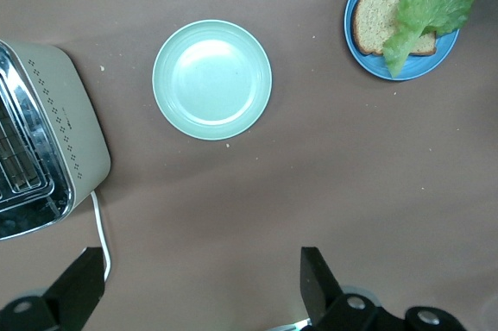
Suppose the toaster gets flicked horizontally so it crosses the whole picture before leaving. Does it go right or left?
right
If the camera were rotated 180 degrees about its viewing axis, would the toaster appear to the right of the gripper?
yes
